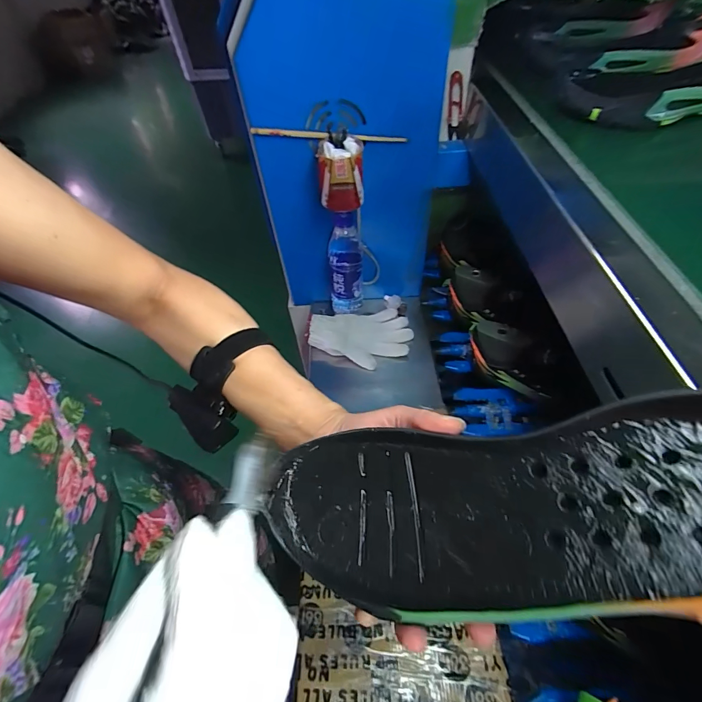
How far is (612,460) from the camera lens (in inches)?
7.21

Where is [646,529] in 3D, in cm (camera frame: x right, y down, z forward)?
(13.1, 7.9, 16.8)

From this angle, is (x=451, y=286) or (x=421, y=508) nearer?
(x=421, y=508)

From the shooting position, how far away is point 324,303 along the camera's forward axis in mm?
818

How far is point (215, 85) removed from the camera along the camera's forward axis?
2.338m

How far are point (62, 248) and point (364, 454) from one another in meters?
0.233

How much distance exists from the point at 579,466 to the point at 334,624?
0.416 m

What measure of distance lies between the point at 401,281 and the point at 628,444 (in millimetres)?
647

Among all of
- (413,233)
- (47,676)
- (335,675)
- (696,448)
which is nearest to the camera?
(696,448)

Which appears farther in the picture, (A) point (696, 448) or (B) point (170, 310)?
(B) point (170, 310)

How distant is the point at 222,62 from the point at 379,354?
7.921 feet

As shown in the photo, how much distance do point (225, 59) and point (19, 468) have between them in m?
2.793

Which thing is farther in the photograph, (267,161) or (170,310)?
(267,161)

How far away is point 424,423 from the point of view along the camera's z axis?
0.236 metres

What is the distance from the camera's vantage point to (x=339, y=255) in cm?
69.6

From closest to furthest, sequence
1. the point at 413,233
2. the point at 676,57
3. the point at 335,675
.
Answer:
the point at 335,675
the point at 676,57
the point at 413,233

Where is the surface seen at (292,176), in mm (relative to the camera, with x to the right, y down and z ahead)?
(-98, -294, 637)

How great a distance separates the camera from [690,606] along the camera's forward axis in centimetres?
14.8

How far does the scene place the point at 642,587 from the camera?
0.524 ft

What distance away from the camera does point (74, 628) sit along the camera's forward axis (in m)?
0.234

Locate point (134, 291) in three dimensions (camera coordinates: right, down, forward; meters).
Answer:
(-0.172, -0.048, 0.300)

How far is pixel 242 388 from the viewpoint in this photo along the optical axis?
12.45 inches

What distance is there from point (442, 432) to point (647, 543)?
0.339ft
